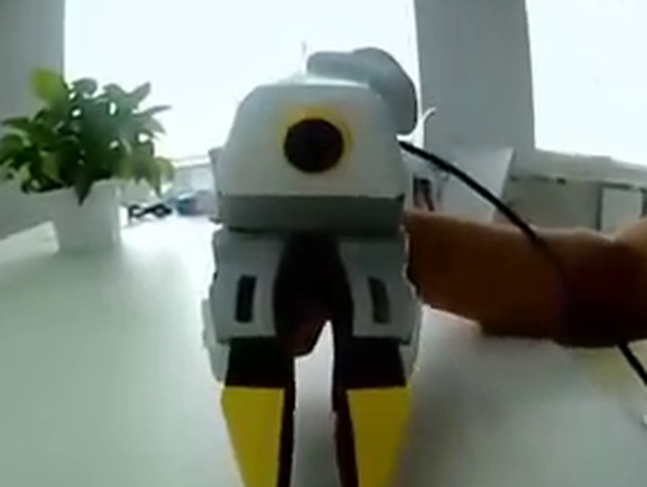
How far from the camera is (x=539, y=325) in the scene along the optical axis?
331mm

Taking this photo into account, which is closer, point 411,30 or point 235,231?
point 235,231

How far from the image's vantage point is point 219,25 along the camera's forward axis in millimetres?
2167

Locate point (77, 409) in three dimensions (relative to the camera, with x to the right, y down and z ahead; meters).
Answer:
(-0.157, 0.100, 0.262)

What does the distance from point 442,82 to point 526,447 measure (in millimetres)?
2242

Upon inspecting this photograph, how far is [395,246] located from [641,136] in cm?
285.2

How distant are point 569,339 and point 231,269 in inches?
10.80

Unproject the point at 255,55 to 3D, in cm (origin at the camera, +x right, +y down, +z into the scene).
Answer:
(-31.8, -93.7, 221.4)

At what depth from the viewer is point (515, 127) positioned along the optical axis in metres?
2.261

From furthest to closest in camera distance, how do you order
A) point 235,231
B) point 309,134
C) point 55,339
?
point 55,339
point 235,231
point 309,134

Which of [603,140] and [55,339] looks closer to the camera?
[55,339]

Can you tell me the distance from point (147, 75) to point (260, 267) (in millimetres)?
2333

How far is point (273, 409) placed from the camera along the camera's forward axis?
0.148 m

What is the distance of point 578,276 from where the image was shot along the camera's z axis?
0.311 metres

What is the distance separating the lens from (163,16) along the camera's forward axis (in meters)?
2.132

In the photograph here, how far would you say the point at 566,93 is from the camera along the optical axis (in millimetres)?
2247

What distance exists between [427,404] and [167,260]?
50.9 centimetres

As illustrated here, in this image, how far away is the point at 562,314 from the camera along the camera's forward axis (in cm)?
32.3

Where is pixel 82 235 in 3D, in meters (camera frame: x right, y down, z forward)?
(-0.447, -0.030, 0.815)

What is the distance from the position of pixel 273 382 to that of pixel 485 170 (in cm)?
154.4

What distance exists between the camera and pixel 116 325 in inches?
16.20

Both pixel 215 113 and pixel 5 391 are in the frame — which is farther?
pixel 215 113

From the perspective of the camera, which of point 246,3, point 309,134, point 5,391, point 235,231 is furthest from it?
point 246,3
